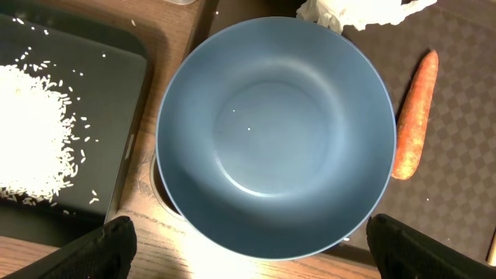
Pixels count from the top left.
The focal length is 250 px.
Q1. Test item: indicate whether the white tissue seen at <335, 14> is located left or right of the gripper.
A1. Right.

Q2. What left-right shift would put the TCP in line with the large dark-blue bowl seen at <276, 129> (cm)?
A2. That's 2.7 cm right.

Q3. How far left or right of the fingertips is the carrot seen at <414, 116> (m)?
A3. That's 0.161 m right.

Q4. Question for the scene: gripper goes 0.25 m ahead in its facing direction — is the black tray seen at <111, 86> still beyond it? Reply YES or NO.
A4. NO

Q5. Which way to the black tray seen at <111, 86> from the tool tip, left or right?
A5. Left, no doubt.

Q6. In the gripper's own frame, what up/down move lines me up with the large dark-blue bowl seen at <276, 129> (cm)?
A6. Move 2.9 cm down.

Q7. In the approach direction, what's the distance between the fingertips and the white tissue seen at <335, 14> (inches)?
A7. About 7.6 in.

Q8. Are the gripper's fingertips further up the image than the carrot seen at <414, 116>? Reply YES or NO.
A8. NO.

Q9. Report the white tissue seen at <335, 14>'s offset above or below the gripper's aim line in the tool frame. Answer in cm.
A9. Move 7.5 cm up.

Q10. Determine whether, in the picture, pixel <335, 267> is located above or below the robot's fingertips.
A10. In the picture, pixel <335, 267> is below the robot's fingertips.

